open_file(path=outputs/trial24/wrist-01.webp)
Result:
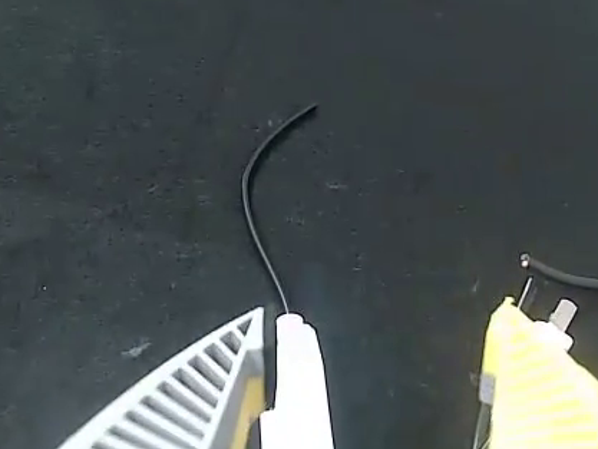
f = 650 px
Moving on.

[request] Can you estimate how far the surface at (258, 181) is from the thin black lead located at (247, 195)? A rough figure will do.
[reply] 11 mm
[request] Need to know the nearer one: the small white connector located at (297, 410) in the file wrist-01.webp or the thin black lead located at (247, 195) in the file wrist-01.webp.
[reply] the small white connector
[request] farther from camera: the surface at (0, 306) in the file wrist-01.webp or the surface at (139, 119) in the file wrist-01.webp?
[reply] the surface at (139, 119) in the file wrist-01.webp
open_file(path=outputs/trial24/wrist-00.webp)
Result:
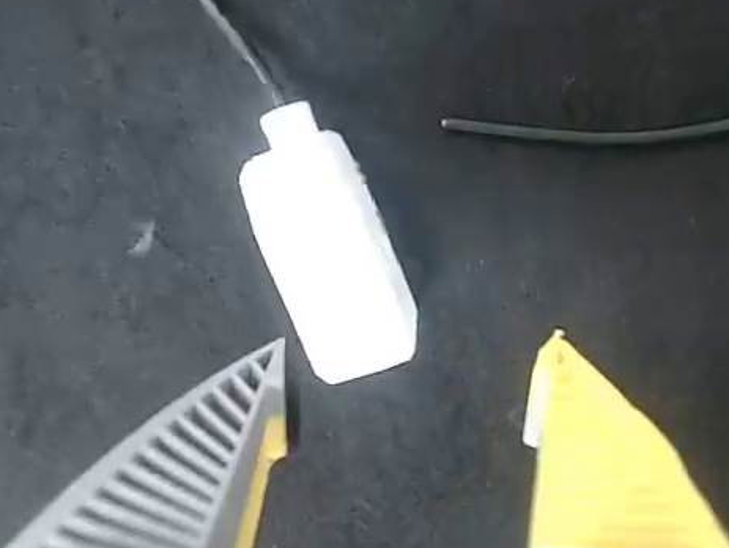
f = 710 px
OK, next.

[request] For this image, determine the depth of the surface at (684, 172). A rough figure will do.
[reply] 157 mm
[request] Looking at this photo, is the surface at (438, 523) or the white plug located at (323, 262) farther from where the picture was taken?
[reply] the surface at (438, 523)
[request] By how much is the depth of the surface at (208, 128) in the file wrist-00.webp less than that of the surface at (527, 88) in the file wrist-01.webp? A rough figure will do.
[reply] 165 mm
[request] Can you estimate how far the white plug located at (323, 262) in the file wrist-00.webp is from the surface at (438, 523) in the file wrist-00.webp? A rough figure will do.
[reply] 86 mm
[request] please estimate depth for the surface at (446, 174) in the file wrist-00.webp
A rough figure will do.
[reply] 159 mm
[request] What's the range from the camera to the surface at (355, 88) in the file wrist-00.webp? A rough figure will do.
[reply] 154 mm
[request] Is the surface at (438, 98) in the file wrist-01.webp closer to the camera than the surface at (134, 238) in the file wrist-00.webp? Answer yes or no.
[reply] no
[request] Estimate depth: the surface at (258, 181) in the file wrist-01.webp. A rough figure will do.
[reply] 270 mm
